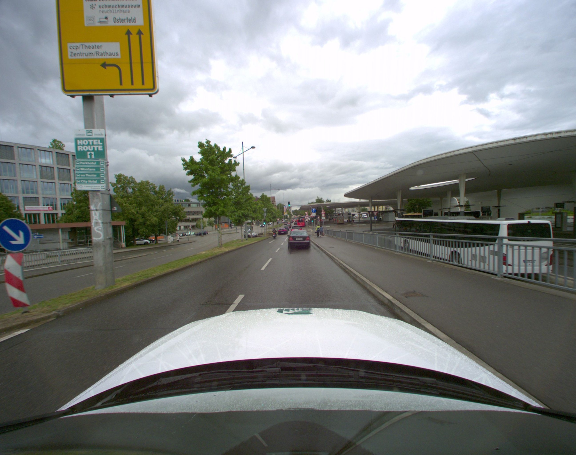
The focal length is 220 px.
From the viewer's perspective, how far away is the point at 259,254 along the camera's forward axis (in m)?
12.7

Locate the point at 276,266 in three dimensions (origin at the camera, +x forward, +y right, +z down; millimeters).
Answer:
(8517, -622, 1580)

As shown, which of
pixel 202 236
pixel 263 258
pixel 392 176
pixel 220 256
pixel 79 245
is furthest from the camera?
pixel 202 236

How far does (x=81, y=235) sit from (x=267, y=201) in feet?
103

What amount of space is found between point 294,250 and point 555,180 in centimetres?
3465

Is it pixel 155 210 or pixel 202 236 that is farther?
pixel 202 236

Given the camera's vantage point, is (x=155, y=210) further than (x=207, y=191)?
Yes

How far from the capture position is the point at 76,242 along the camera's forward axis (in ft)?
95.2

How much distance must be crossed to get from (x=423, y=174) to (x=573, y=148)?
828cm

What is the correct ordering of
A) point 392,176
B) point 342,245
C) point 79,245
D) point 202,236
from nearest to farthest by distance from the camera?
1. point 342,245
2. point 392,176
3. point 79,245
4. point 202,236

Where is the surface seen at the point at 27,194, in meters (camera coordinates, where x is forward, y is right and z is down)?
(48.24, -59.24, -6.99)

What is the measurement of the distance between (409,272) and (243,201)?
74.9 ft

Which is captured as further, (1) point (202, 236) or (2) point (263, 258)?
(1) point (202, 236)

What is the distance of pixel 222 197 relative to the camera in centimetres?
1641

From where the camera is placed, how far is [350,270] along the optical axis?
22.8ft

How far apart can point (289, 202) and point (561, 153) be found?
3003 centimetres

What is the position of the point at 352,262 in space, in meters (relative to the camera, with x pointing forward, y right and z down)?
(8.35, 2.34, 1.38)

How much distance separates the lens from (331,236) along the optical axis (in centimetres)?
2861

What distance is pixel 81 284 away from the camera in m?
7.36

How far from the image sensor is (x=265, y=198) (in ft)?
144

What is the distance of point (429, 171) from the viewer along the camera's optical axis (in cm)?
1852

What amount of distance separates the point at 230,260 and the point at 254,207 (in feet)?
74.3

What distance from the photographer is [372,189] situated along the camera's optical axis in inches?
1233
